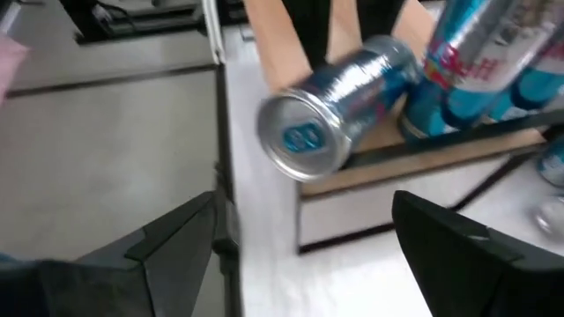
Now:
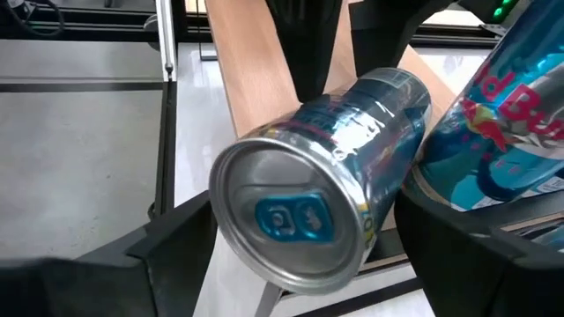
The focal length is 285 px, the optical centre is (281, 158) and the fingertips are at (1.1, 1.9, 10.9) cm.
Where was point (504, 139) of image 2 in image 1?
[447, 83]
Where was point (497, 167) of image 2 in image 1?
[451, 103]
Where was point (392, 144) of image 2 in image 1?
[367, 95]
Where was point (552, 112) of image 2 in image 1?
[471, 61]
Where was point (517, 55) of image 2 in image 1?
[449, 22]
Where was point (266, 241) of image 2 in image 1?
[289, 155]
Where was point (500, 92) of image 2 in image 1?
[438, 51]
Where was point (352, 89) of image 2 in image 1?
[347, 57]
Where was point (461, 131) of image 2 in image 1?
[423, 81]
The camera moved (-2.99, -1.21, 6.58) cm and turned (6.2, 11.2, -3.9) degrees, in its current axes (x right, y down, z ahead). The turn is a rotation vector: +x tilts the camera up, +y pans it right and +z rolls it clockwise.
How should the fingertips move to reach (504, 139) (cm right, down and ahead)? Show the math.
Same point in image 1: (447, 83)
Lens distortion: small
Without the rotation = (447, 83) rotated by (-6.2, -11.2, 3.9) degrees = (380, 129)
Disparity in x = 380 - 504 = -124 px
Pixels from centre = 380 - 281 = 99 px
Depth = (focal length * move right - pixels from centre * move ahead) / disparity = (285 * (-2.99) - 99 * 6.58) / (-124) = (-852.15 - 651.42) / (-124) = -1503.57 / (-124) = 12.1 cm
Right of the camera = (x - centre x) * depth / focal length = (504 - 281) * 12.1 / 285 = 9.5 cm
Down from the camera = (y - centre y) * depth / focal length = (139 - 158) * 12.1 / 285 = -0.8 cm
From the fingertips = (right, down, depth) - fingertips = (9.5, -0.8, 12.1) - (1.1, 1.9, 10.9) = (8.4, -2.7, 1.2) cm
Between the fingers? no
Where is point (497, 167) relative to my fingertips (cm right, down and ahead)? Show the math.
Same point in image 1: (451, 103)
Lens distortion: small
Without the rotation = (451, 103) rotated by (-6.2, -11.2, 3.9) degrees = (383, 147)
Disparity in x = 383 - 497 = -114 px
Pixels from centre = 383 - 281 = 102 px
Depth = (focal length * move right - pixels from centre * move ahead) / disparity = (285 * (-2.99) - 102 * 6.58) / (-114) = (-852.15 - 671.16) / (-114) = -1523.31 / (-114) = 13.4 cm
Right of the camera = (x - centre x) * depth / focal length = (497 - 281) * 13.4 / 285 = 10.2 cm
Down from the camera = (y - centre y) * depth / focal length = (167 - 158) * 13.4 / 285 = 0.4 cm
From the fingertips = (right, down, depth) - fingertips = (10.2, 0.4, 13.4) - (1.1, 1.9, 10.9) = (9.1, -1.5, 2.5) cm
Between the fingers? no
